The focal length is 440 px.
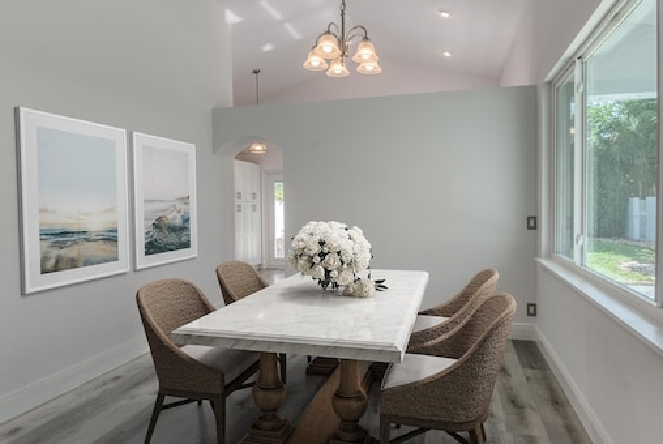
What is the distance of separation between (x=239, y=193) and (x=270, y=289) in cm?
542

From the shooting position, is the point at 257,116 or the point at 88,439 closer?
the point at 88,439

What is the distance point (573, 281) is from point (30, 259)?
3414 mm

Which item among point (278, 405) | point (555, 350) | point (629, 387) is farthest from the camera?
point (555, 350)

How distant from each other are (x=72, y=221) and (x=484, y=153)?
11.5ft

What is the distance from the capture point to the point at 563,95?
354cm

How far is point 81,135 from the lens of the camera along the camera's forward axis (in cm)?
319

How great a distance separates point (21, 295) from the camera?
2.81 metres

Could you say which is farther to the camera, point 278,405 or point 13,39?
point 13,39

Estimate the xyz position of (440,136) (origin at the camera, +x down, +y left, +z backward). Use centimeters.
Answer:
(-84, -107, -431)

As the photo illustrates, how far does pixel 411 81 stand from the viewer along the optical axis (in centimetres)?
759

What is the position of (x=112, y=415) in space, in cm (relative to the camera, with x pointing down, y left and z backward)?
(117, 132, -270)

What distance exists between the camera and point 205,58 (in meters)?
4.76

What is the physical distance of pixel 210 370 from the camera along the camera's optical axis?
6.97 feet

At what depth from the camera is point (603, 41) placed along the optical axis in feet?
8.19

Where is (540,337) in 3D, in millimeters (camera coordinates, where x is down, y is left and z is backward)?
(1007, -1828, -3835)

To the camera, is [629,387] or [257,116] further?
[257,116]

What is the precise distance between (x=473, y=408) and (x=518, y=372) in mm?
1719

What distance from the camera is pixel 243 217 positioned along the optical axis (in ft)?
26.7

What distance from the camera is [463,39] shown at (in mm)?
5692

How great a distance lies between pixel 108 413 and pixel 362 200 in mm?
2847

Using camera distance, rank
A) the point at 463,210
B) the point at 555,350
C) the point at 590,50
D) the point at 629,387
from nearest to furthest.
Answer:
1. the point at 629,387
2. the point at 590,50
3. the point at 555,350
4. the point at 463,210

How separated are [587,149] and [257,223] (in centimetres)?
664
